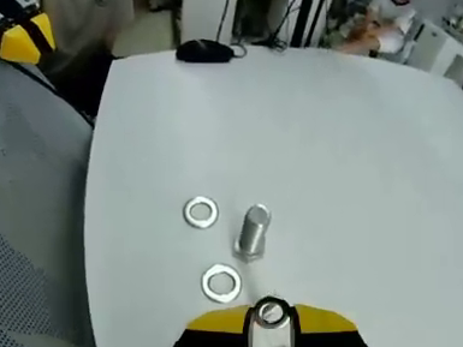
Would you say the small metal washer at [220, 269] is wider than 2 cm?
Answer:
Yes
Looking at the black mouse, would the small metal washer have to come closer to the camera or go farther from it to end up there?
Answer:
farther
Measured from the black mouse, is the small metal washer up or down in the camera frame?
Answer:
down
